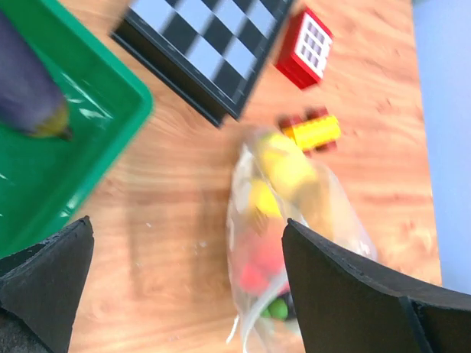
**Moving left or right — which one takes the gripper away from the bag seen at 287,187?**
left

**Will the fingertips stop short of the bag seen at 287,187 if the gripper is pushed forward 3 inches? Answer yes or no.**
yes

